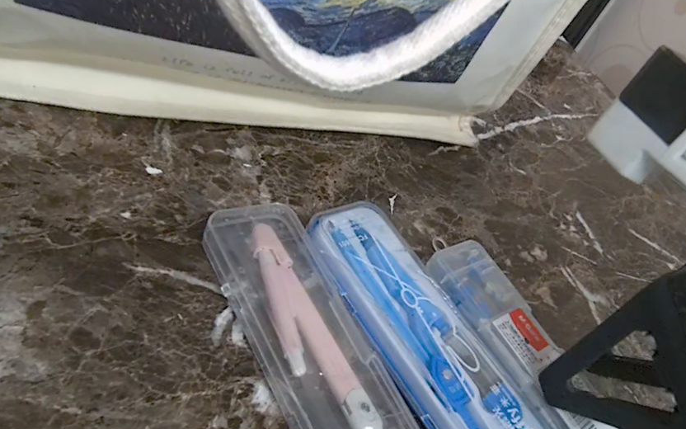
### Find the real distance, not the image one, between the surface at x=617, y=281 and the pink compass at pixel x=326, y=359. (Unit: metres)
0.25 m

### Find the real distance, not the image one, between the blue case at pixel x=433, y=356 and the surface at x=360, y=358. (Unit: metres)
0.04 m

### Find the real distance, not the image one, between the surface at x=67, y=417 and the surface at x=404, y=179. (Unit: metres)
0.23 m

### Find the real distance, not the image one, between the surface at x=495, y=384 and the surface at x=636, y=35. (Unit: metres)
0.60 m

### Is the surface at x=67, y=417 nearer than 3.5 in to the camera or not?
No

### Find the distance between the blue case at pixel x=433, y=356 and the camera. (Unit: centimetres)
25 cm

